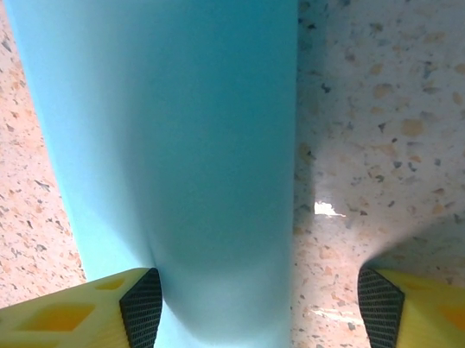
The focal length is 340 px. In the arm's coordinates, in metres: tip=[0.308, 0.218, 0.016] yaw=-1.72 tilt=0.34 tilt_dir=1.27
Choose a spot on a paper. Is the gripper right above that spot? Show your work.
Paper: at (169, 121)
Going straight down, the gripper lands at: (270, 265)
Gap right in the image ≈ -0.029 m
Gap up in the image ≈ 0.042 m
Image right, in the arm's axes = (cos(yaw), sin(yaw)) = (cos(-1.72), sin(-1.72)) = (-0.149, -0.989)
Image up, in the arm's axes = (-sin(yaw), cos(yaw)) = (0.989, -0.149)
Move = gap right · image right + gap up · image up = -0.029 · (-0.149, -0.989) + 0.042 · (0.989, -0.149) = (0.046, 0.022) m
Goal = tip + move = (0.308, 0.218) + (0.046, 0.022) = (0.354, 0.240) m
Distance to move = √(0.046² + 0.022²) = 0.051 m
Lined up (within 0.02 m)? 0.051 ≥ 0.02, so no
